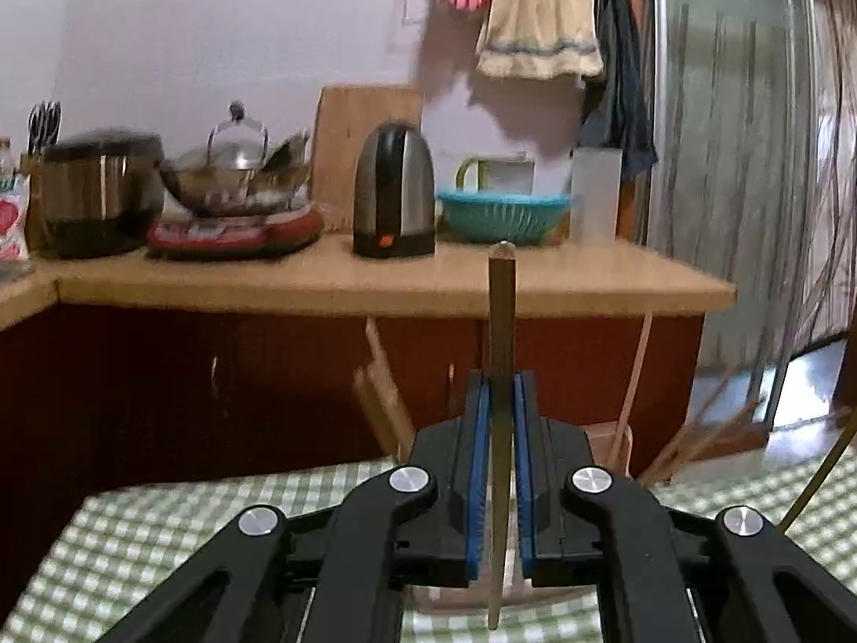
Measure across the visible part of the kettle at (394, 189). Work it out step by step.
Actual size ≈ 13.5 cm
Endpoints: (354, 189), (433, 189)
Apparent size = 433 − 354 = 79 px
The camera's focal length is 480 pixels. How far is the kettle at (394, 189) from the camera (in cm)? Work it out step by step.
Depth = focal length × actual size / apparent size = 480 × 13.5 / 79 = 82.0 cm
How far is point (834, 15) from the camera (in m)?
1.51
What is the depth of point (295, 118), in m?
1.08
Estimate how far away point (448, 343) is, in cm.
67.1
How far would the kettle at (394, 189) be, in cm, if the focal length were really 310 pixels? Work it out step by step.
Depth = focal length × actual size / apparent size = 310 × 13.5 / 79 = 53.0 cm
